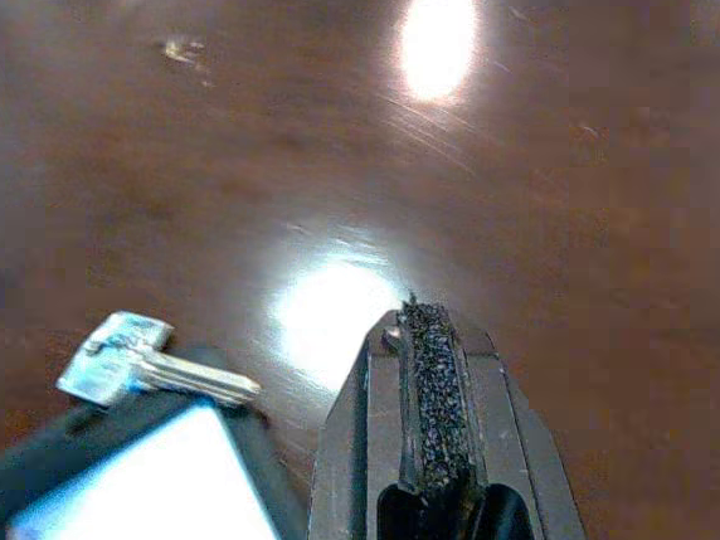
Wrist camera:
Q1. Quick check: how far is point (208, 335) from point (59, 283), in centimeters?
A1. About 4.8 centimeters.

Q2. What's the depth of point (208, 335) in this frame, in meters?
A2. About 0.127 meters.

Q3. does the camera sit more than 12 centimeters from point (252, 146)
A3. Yep.

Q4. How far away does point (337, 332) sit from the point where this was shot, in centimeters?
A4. About 12.5 centimeters.

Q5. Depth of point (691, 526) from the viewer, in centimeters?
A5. About 9.2 centimeters.

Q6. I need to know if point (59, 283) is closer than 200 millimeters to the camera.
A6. Yep.

